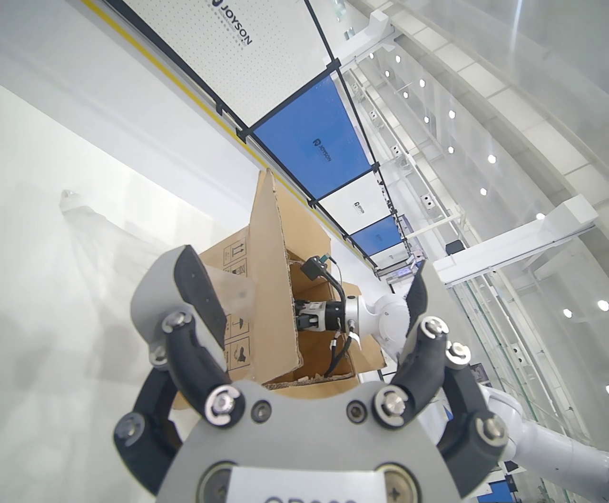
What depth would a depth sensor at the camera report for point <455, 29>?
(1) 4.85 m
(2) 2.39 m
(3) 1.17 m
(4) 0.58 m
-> (1)
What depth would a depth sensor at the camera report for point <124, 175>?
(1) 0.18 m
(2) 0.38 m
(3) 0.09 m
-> (2)
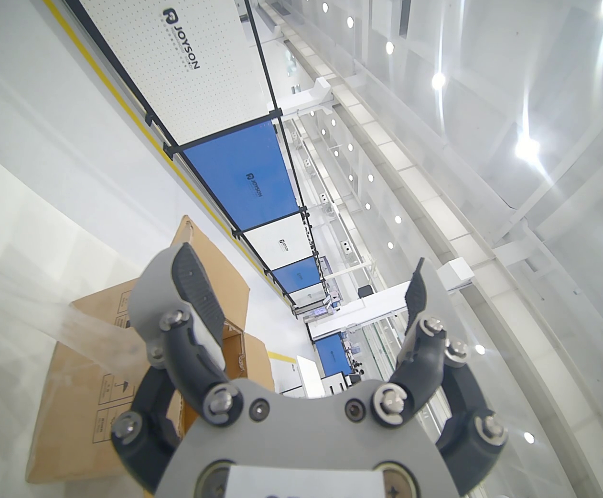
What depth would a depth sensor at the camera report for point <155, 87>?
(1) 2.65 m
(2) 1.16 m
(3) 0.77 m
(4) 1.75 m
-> (4)
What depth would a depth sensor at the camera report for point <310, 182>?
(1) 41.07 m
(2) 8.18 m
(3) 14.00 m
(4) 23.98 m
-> (2)
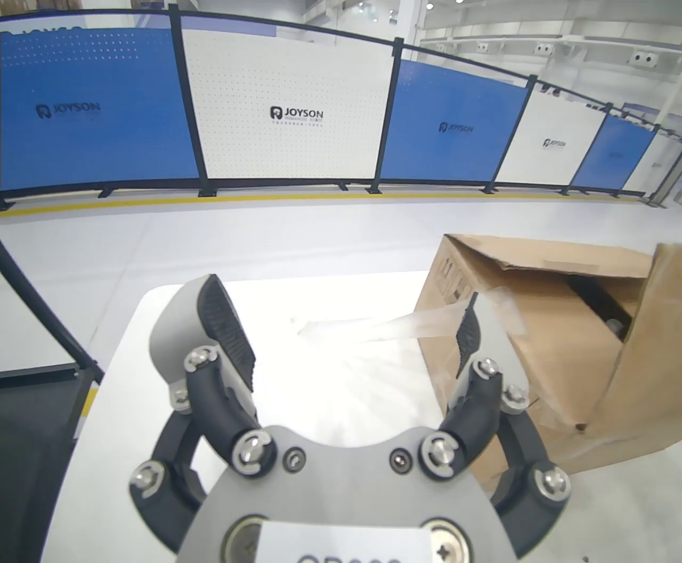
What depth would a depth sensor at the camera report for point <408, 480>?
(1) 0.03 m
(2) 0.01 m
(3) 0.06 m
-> (3)
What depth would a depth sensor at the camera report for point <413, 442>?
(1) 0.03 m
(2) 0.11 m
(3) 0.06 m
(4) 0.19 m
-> (3)
